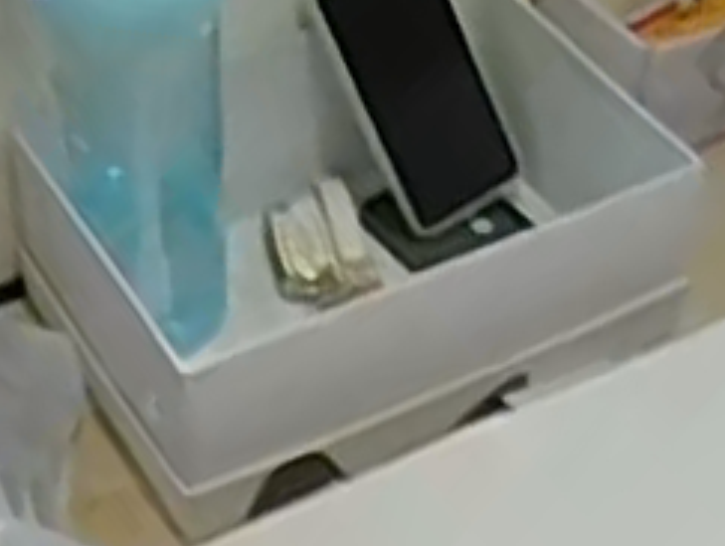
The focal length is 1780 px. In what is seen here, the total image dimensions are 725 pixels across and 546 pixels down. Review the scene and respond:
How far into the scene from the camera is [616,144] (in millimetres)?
943

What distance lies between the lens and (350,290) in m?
0.982

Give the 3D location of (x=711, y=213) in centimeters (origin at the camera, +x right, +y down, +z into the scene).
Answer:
(19.9, -3.4, 101.1)

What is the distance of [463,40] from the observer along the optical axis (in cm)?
99.0

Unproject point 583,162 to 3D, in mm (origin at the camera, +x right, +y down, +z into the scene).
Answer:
(122, -61, 980)

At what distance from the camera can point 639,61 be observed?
3.273 ft

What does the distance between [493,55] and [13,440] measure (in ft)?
1.167

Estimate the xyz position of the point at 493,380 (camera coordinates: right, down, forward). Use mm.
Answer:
(68, 55, 915)

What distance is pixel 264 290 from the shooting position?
0.969 meters

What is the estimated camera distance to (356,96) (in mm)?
968

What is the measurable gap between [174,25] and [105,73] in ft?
0.145

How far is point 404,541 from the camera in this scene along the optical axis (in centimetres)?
88.9

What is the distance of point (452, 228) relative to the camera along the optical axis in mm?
1003

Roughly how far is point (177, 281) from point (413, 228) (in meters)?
0.146

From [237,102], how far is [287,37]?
51 millimetres

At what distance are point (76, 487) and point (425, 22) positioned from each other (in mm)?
317

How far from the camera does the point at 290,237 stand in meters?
0.995
